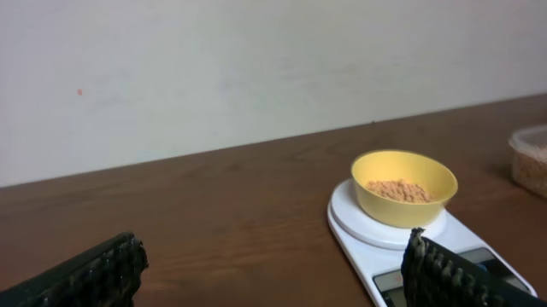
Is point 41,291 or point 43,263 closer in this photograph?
point 41,291

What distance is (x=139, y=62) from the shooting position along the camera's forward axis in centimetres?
52.0

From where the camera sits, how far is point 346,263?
1.077 ft

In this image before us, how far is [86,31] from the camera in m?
0.480

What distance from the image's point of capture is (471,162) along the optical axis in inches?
20.00

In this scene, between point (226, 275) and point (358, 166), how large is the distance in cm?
21.4

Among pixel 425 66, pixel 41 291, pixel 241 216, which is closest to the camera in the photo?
pixel 41 291

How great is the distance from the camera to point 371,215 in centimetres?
33.3

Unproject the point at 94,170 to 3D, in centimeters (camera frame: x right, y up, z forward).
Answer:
(-38.3, -3.6, 58.1)

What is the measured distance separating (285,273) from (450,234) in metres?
0.199

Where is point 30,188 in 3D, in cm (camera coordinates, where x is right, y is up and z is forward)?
(-48.2, -6.7, 53.9)

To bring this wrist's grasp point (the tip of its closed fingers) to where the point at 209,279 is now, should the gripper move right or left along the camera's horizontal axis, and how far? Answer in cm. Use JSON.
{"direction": "left", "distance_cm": 7.6}

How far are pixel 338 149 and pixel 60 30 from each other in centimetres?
55.4

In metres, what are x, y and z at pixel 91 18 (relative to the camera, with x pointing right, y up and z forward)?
(-0.318, 0.234, 0.473)

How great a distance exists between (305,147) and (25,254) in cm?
49.6

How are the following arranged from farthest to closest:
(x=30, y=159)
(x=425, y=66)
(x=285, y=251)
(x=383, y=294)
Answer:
1. (x=425, y=66)
2. (x=30, y=159)
3. (x=285, y=251)
4. (x=383, y=294)

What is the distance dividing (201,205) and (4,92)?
40.7cm

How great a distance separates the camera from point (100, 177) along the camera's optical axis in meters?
0.554

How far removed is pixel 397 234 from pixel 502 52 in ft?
2.329

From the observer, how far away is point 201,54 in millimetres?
541

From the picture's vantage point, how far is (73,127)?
53.7 centimetres

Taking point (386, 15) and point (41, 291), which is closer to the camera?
point (41, 291)

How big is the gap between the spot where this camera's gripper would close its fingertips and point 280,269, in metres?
0.254

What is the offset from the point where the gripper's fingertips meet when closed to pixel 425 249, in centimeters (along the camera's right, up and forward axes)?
(4.7, 0.4, -1.0)

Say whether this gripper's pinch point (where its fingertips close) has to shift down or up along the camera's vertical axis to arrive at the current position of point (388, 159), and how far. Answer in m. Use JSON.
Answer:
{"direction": "up", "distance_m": 0.027}

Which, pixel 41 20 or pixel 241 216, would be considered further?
pixel 41 20

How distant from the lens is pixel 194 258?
13.80 inches
